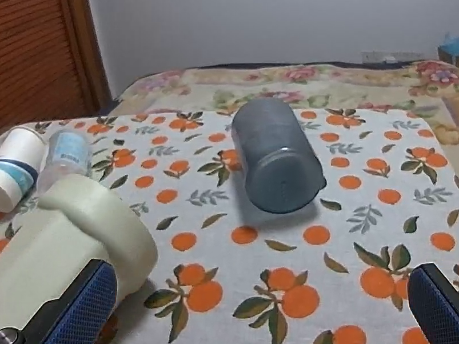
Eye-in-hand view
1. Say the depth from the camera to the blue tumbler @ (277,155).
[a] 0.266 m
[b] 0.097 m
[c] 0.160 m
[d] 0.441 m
[a]
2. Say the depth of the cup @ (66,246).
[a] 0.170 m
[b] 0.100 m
[a]
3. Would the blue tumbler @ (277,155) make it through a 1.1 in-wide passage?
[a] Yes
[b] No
[b]
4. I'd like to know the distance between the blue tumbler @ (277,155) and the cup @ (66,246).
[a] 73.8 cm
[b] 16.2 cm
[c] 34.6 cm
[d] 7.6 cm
[b]
